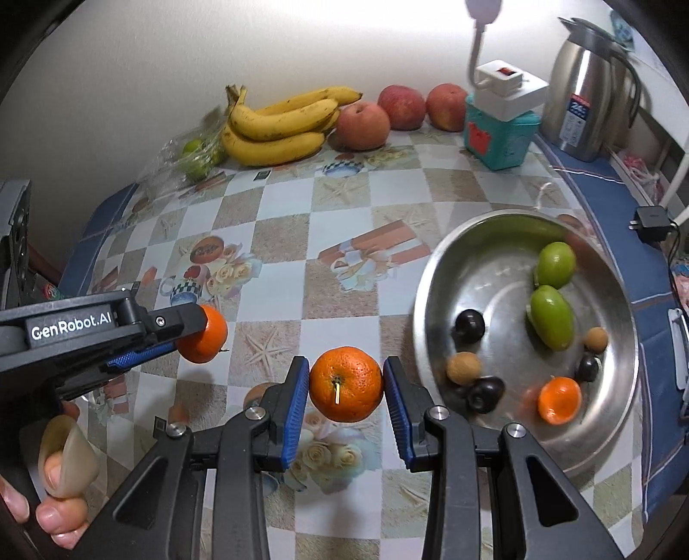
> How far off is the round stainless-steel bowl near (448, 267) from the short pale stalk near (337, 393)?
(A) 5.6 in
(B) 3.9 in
A
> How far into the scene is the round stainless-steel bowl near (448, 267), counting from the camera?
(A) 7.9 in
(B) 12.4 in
A
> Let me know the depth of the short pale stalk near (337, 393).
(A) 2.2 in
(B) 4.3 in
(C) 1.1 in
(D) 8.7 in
B
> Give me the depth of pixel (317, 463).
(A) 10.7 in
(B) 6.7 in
B
